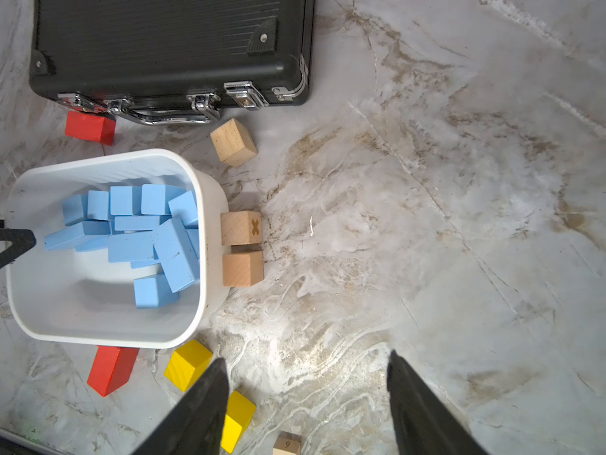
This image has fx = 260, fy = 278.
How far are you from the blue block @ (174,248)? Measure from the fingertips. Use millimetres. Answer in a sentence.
The distance separating the blue block @ (174,248) from the fingertips is 203 mm.

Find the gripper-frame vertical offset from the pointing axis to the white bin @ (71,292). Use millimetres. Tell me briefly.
Move the gripper 118 mm down.

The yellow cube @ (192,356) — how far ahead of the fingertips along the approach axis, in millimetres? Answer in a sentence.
Along where the gripper points, the separation between its tips and the yellow cube @ (192,356) is 118 mm.

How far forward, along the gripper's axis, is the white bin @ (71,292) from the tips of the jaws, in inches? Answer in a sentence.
The forward distance from the fingertips along the gripper's axis to the white bin @ (71,292) is 7.0 in.

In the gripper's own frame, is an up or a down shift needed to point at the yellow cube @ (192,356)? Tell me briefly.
Move the gripper down.

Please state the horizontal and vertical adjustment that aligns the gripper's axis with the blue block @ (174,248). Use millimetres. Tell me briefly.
The gripper should go 132 mm left and 42 mm down.

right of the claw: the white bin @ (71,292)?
no

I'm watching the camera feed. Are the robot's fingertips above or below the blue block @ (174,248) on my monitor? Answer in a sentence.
The robot's fingertips appear below the blue block @ (174,248) in the image.

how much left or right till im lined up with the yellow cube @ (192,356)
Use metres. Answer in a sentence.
Taken left-right from the claw, the yellow cube @ (192,356) is located 0.123 m left.

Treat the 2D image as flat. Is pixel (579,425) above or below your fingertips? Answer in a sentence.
In the 2D image, pixel (579,425) is below the fingertips.

